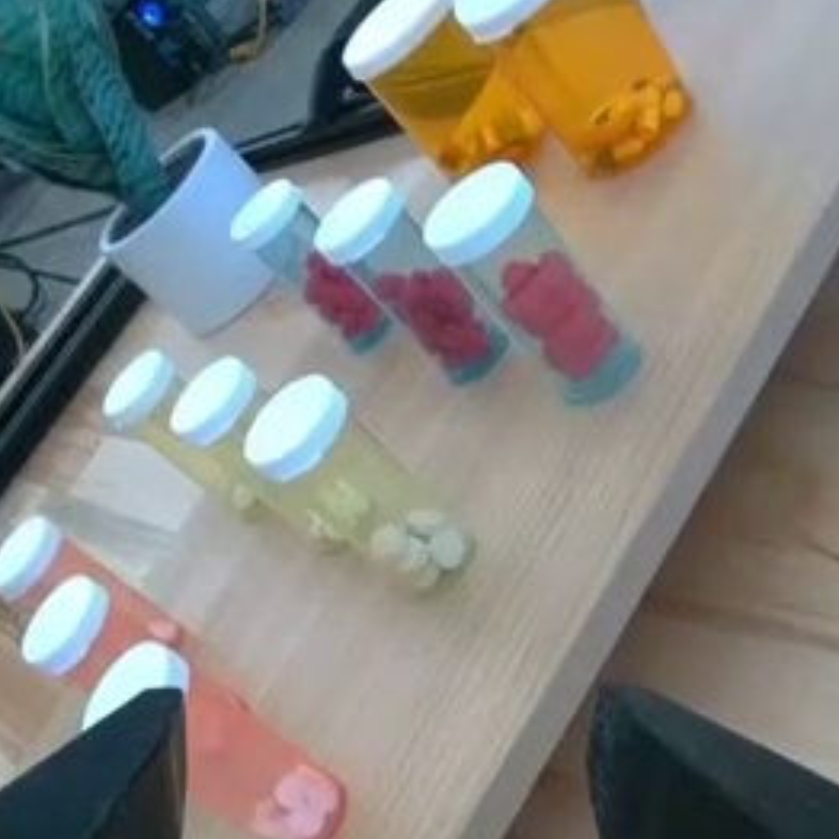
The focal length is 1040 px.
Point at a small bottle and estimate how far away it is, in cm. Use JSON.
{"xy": [491, 238], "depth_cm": 24.3}
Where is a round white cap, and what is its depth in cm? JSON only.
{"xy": [65, 626], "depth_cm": 26.4}
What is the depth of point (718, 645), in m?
0.263
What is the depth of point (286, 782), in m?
0.247
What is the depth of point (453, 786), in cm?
23.4
